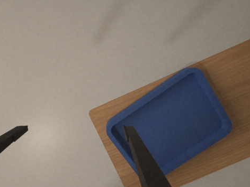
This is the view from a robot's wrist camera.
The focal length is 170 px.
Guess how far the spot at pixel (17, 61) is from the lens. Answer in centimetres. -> ~25.5 cm
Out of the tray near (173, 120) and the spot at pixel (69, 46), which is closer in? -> the spot at pixel (69, 46)
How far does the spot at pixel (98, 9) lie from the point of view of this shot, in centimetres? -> ~26.0 cm
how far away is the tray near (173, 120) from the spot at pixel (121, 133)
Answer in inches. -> ~3.7 in
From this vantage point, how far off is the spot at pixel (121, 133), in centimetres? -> ~30.0 cm
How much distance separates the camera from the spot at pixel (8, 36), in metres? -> ~0.247 m
